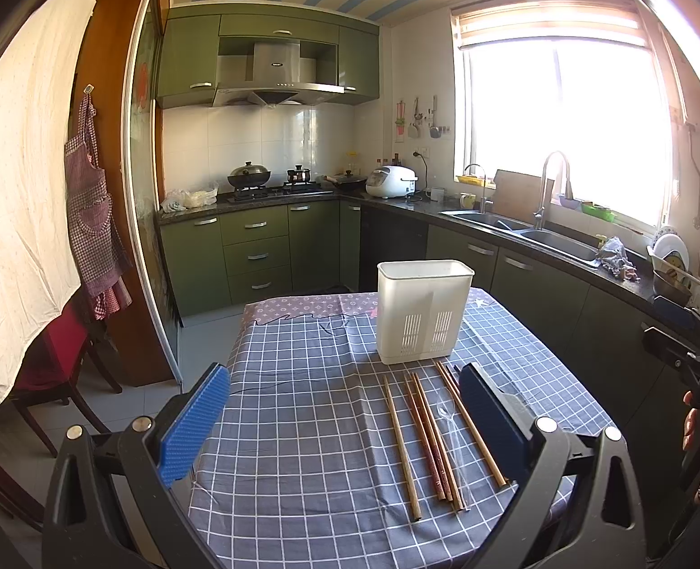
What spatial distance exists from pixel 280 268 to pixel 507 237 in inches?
58.95

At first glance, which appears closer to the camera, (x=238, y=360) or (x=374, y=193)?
(x=238, y=360)

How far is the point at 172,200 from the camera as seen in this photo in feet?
5.076

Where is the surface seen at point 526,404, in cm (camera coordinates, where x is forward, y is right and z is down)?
(33.1, 27.1, 18.1)

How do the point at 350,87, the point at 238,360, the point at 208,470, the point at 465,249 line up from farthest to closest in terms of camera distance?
1. the point at 350,87
2. the point at 465,249
3. the point at 238,360
4. the point at 208,470

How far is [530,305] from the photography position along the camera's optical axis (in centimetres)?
88.0

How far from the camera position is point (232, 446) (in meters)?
0.282

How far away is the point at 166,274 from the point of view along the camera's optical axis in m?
1.567

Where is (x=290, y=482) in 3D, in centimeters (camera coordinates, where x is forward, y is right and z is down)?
(24.5, -6.4, 21.9)

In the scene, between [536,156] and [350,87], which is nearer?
[536,156]

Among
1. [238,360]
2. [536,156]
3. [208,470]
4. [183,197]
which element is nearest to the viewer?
[208,470]

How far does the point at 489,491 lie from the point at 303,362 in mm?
343

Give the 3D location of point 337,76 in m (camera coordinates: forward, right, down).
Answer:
(1.709, -0.084, -1.613)

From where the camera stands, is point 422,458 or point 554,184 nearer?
point 422,458

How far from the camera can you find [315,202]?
1.878 meters

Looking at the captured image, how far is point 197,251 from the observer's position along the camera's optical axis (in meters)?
1.578

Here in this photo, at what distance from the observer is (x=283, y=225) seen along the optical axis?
1824 mm

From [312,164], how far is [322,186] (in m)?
0.275

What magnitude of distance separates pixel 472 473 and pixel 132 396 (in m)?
1.597

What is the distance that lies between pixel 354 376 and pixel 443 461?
192 mm

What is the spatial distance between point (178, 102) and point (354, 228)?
163.9cm

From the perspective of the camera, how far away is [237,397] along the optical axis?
36.0cm

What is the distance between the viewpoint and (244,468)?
0.836ft
